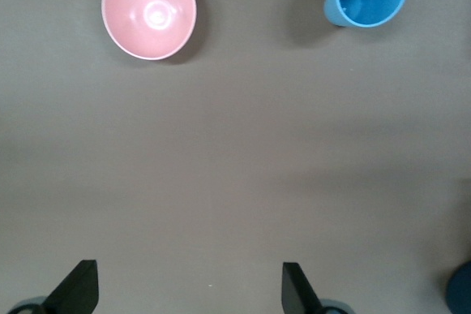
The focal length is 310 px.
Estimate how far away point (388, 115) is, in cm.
51.2
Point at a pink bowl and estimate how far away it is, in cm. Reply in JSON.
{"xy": [149, 7], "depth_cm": 48.3}
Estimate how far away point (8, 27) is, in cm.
51.3
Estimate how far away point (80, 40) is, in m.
0.511
